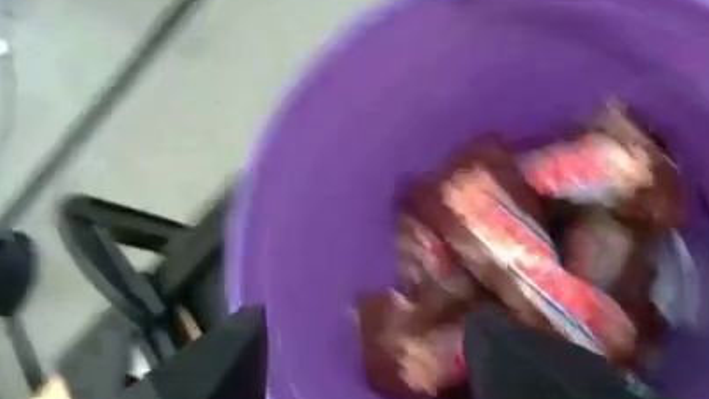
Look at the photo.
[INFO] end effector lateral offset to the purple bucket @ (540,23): 2.1 inches to the right
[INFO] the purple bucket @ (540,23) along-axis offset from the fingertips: 2.9 inches
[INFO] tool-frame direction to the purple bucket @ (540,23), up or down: up
